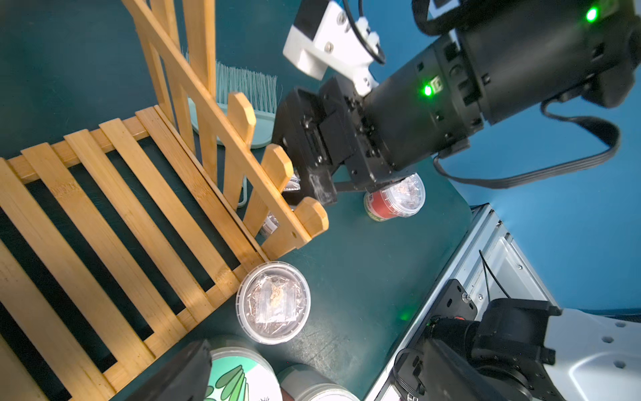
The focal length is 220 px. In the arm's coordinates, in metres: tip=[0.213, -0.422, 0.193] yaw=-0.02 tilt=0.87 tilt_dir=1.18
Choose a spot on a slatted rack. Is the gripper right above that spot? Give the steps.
Slatted rack: at (54, 155)
Going straight down, the gripper lands at: (262, 320)
Error right in the image ≈ -0.192 m
Error up in the image ≈ 0.136 m
Image right, in the arm's axes = (cos(yaw), sin(yaw)) = (cos(-0.02), sin(-0.02)) = (1.000, -0.020)
Image up, in the arm's axes = (-sin(yaw), cos(yaw)) = (0.020, 1.000)
Move = error right × image right + error up × image up = -0.192 × (1.000, -0.020) + 0.136 × (0.020, 1.000) = (-0.189, 0.140) m
Target = tip + move = (0.213, -0.422) + (-0.189, 0.140) = (0.024, -0.282) m
Distance to move = √((-0.189)² + 0.140²) = 0.235 m
Lined up (within 0.02 m)? 0.235 ≥ 0.02, so no
